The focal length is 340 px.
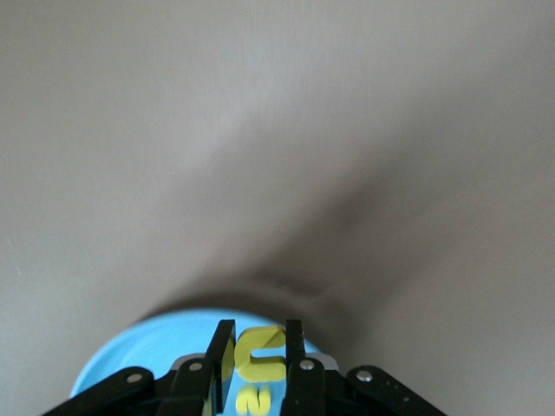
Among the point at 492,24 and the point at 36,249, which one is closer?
the point at 492,24

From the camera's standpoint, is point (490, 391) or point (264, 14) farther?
point (490, 391)

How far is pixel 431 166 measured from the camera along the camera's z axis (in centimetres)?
20.9

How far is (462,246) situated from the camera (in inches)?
8.64

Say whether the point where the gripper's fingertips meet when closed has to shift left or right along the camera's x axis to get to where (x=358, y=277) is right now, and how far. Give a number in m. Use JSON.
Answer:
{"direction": "right", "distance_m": 0.063}

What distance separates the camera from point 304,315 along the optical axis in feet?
0.754

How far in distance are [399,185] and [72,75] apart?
0.687 ft

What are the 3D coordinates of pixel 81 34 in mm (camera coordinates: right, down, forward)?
(-115, -103, 193)

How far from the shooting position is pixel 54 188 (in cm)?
21.2

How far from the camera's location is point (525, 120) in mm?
203

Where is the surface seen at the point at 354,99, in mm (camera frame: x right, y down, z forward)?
(44, -67, 200)

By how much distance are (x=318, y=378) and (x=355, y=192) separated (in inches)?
5.01

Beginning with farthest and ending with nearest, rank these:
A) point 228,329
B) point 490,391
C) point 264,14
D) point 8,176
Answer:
point 490,391, point 8,176, point 264,14, point 228,329

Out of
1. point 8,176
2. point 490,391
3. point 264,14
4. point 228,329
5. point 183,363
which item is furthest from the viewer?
point 490,391

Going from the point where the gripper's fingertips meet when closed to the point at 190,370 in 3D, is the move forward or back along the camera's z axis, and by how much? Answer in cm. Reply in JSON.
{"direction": "back", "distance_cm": 5.0}

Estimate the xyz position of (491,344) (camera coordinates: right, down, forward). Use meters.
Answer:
(0.149, 0.094, 0.235)

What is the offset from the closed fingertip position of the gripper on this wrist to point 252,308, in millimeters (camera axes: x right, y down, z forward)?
(-8, 3, 64)

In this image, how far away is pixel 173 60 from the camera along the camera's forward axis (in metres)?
0.196

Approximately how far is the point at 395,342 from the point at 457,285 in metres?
0.058

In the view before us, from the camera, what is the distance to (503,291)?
0.226 meters

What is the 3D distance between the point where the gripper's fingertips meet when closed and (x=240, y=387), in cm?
9.3

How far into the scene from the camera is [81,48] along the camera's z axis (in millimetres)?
195

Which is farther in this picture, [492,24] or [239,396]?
[239,396]

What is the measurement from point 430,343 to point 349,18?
21.8 cm

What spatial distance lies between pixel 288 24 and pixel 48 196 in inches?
7.21

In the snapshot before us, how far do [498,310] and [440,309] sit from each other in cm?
4.0

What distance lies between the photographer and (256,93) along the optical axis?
0.656 feet
